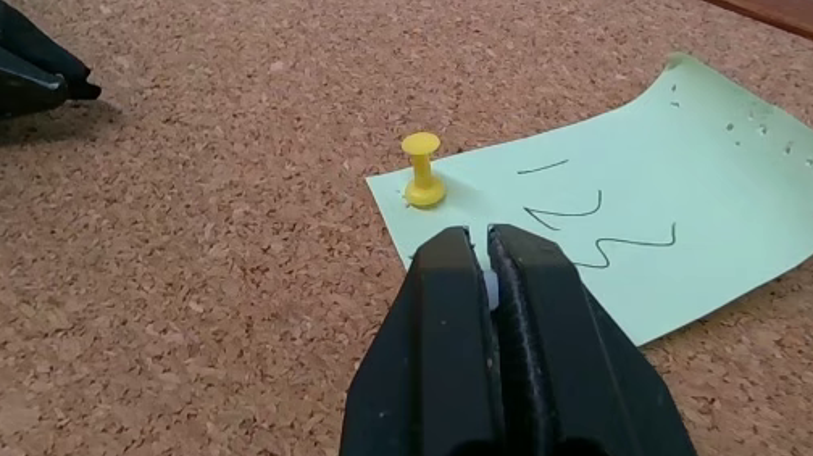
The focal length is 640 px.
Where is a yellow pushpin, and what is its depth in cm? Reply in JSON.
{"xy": [425, 169], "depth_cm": 11.3}
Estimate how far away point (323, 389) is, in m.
0.092
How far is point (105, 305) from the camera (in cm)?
10.0
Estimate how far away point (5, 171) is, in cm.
12.0
